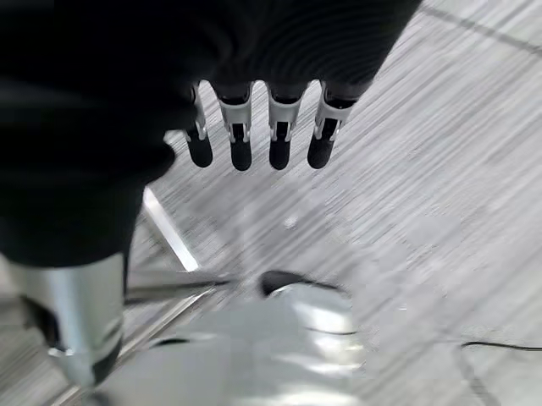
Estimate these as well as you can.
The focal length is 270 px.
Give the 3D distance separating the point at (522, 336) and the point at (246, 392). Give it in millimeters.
Somewhere around 628 mm.
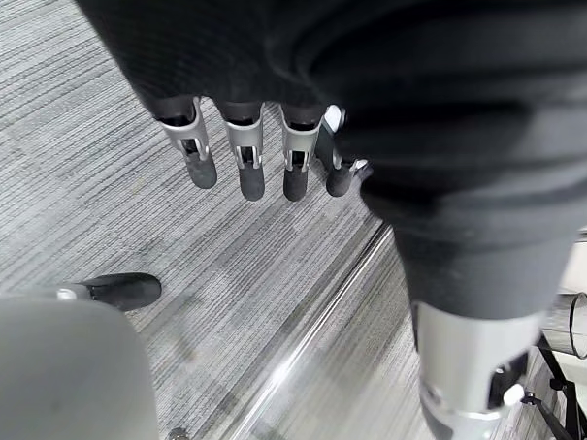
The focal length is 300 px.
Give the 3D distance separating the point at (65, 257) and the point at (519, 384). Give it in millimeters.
Somewhere around 545 mm.
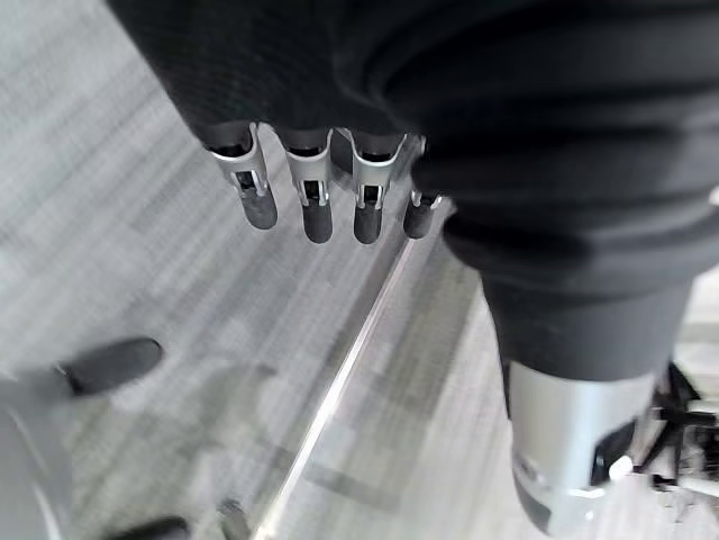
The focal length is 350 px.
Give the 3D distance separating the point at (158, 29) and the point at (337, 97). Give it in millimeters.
Somewhere around 32 mm.
